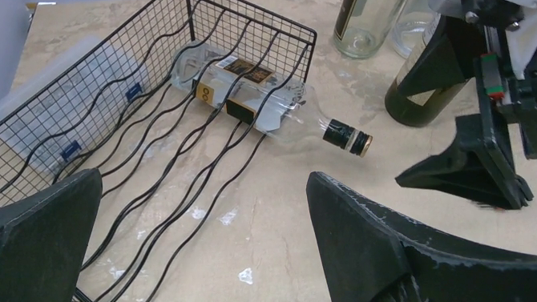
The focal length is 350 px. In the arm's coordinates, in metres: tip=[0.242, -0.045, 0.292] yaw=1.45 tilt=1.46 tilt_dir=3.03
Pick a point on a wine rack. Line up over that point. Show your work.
Wine rack: at (118, 118)
Spot straight below the gripper: (222, 292)
Offset right in the picture ≈ -0.149 m
Offset up in the picture ≈ 0.225 m
Picture right, in the arm's axes = (cos(yaw), sin(yaw)) = (cos(1.45), sin(1.45)) = (0.121, 0.993)
Picture up, in the arm's axes = (-sin(yaw), cos(yaw)) = (-0.993, 0.121)
Move = offset right · picture right + offset up · picture up = -0.149 · (0.121, 0.993) + 0.225 · (-0.993, 0.121) = (-0.241, -0.121) m
New position = tip + move = (0.242, -0.045) + (-0.241, -0.121) = (0.001, -0.166) m
Distance to move = √((-0.241)² + (-0.121)²) = 0.270 m
Lined up before the move (within 0.02 m)? 0.270 ≥ 0.02, so no
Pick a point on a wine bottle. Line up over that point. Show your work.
Wine bottle: at (249, 95)
Spot straight below the gripper: (222, 292)
Offset right in the picture ≈ 0.037 m
Offset up in the picture ≈ 0.212 m
Picture right, in the arm's axes = (cos(yaw), sin(yaw)) = (cos(1.45), sin(1.45)) = (0.121, 0.993)
Picture up, in the arm's axes = (-sin(yaw), cos(yaw)) = (-0.993, 0.121)
Move = offset right · picture right + offset up · picture up = 0.037 · (0.121, 0.993) + 0.212 · (-0.993, 0.121) = (-0.206, 0.062) m
New position = tip + move = (0.242, -0.045) + (-0.206, 0.062) = (0.036, 0.017) m
Distance to move = √((-0.206)² + 0.062²) = 0.215 m
Lined up before the move (within 0.02 m)? 0.215 ≥ 0.02, so no
